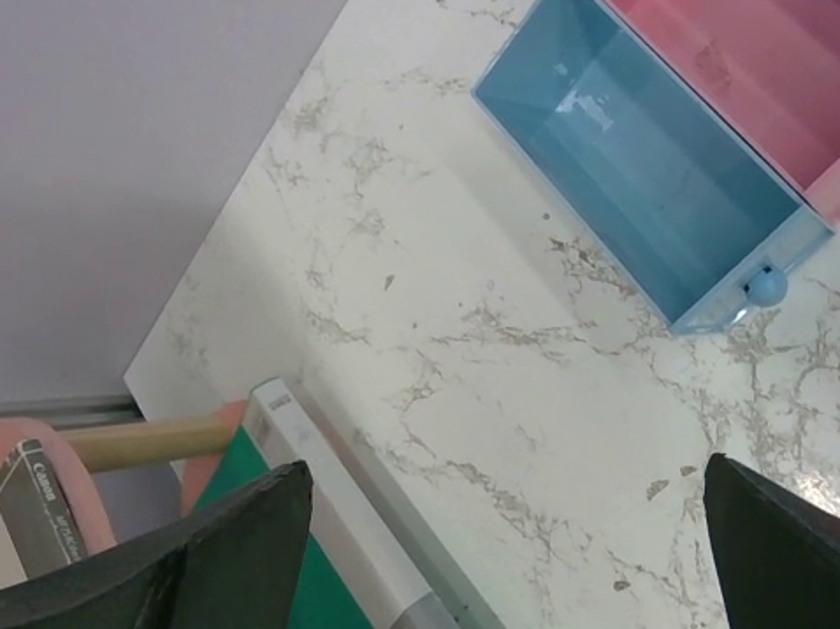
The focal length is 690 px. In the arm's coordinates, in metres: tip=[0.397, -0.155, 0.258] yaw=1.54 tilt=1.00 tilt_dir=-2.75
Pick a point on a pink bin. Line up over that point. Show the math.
Pink bin: pixel (832, 67)
Where the gripper would land: (761, 418)
Error right in the picture ≈ 0.036 m
Error up in the picture ≈ 0.168 m
Picture right, in the arm's axes = (cos(yaw), sin(yaw)) = (cos(1.54), sin(1.54)) = (0.031, 1.000)
Picture up, in the arm's axes = (-sin(yaw), cos(yaw)) = (-1.000, 0.031)
Move = error right × picture right + error up × picture up = 0.036 × (0.031, 1.000) + 0.168 × (-1.000, 0.031) = (-0.167, 0.041) m
New position = tip + move = (0.397, -0.155) + (-0.167, 0.041) = (0.230, -0.114) m
Length of the move = √((-0.167)² + 0.041²) = 0.172 m
Lined up before the move (within 0.02 m)? 0.172 ≥ 0.02, so no
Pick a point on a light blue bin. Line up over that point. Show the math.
Light blue bin: pixel (680, 199)
Where the gripper would land: (761, 418)
Error right in the picture ≈ -0.039 m
Error up in the picture ≈ 0.115 m
Picture right, in the arm's axes = (cos(yaw), sin(yaw)) = (cos(1.54), sin(1.54)) = (0.031, 1.000)
Picture up, in the arm's axes = (-sin(yaw), cos(yaw)) = (-1.000, 0.031)
Move = error right × picture right + error up × picture up = -0.039 × (0.031, 1.000) + 0.115 × (-1.000, 0.031) = (-0.116, -0.035) m
New position = tip + move = (0.397, -0.155) + (-0.116, -0.035) = (0.281, -0.190) m
Length of the move = √((-0.116)² + (-0.035)²) = 0.121 m
Lined up before the move (within 0.02 m)? 0.121 ≥ 0.02, so no
